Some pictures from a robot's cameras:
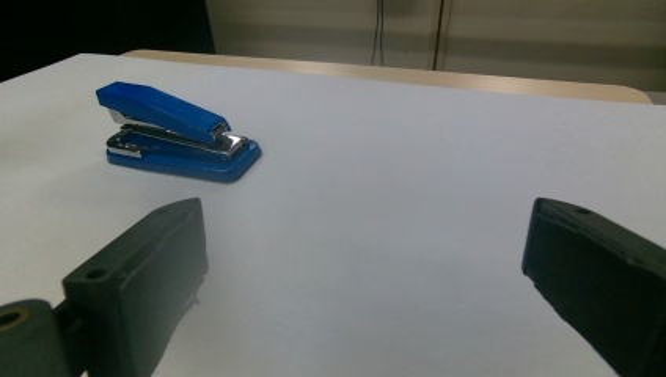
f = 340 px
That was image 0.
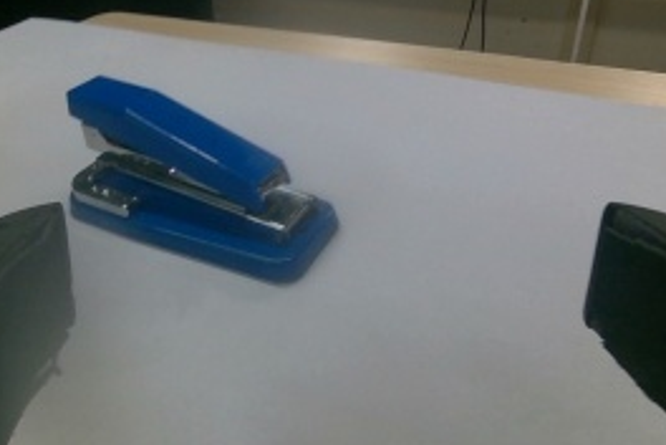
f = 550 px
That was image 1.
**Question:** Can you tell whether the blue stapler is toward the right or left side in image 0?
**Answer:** Left.

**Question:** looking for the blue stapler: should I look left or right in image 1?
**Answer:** Left.

